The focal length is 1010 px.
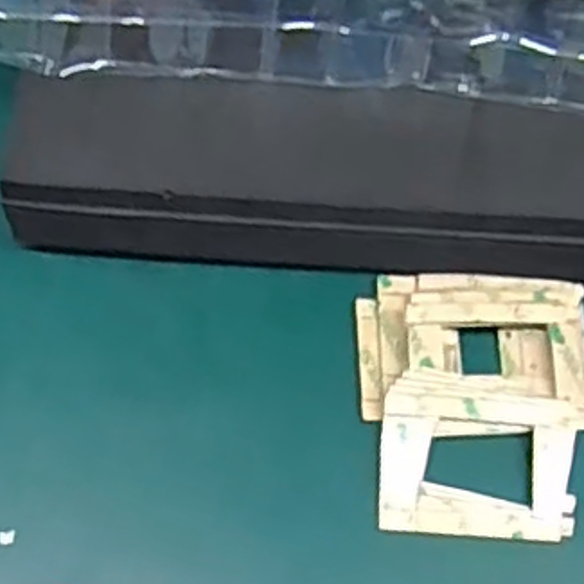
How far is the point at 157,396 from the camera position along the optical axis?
301mm

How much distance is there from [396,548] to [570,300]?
0.10m

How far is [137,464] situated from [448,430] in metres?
0.09

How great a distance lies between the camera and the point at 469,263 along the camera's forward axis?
0.31m

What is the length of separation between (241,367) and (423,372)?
0.06m

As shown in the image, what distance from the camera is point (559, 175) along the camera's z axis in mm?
299

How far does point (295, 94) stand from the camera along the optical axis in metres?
0.31

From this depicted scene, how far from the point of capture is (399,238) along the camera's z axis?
30.0cm

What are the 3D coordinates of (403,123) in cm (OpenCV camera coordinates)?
(3.4, -5.2, 31.2)

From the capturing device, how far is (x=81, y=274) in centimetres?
31.9

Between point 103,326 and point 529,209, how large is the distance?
0.437 feet

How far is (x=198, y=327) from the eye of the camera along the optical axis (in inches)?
12.30

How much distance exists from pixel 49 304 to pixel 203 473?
0.241 ft

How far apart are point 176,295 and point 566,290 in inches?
4.83

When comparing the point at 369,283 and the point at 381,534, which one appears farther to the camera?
the point at 369,283

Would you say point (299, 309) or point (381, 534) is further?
point (299, 309)

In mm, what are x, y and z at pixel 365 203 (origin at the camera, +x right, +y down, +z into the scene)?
(22, -26, 296)

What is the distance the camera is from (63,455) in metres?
0.29

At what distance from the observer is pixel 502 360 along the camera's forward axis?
12.16 inches

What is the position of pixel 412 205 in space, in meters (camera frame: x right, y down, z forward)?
(0.035, -0.025, 0.295)
